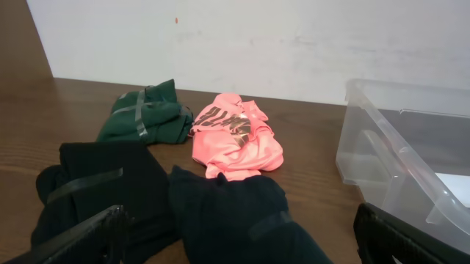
[INFO] the container located at (385, 158) camera range: 0.243 m
[INFO] fingertips to the black garment located at (118, 162) along approach axis: 0.183 m
[INFO] the pink garment located at (237, 149) forward distance from tips along the approach axis: 0.227 m
